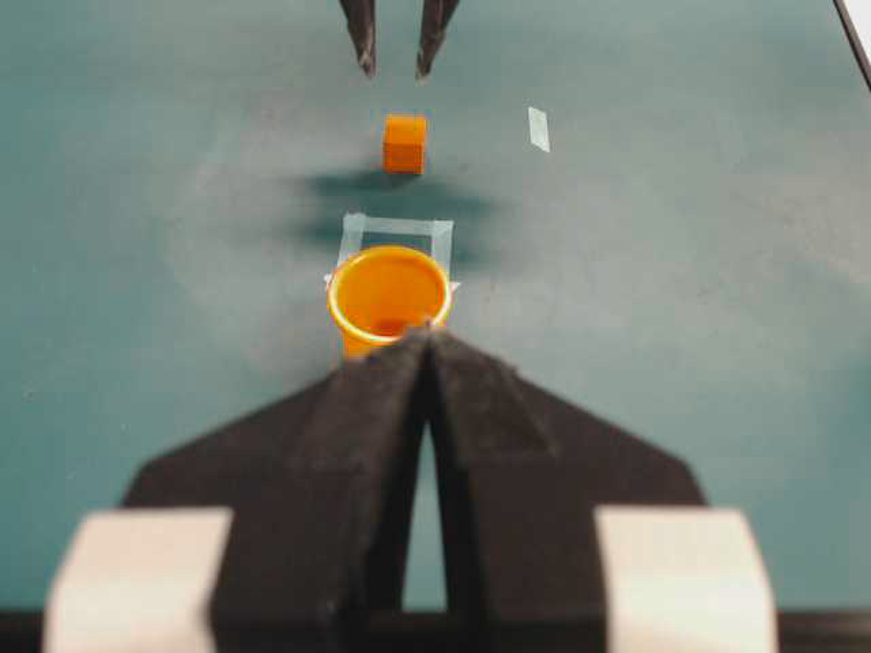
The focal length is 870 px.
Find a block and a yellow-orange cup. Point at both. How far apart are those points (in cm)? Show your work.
Block: at (404, 143), depth ≈ 56.5 cm
Yellow-orange cup: at (388, 293), depth ≈ 45.8 cm
Gap across the image ≈ 10.1 cm
Depth gap = 56.5 - 45.8 = 10.7 cm
Distance = sqrt(gap across the image^2 + depth gap^2) = sqrt(10.1^2 + 10.7^2) = 14.7 cm
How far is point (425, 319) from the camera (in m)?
0.459
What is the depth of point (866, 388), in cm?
47.7
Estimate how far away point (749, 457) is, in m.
0.441
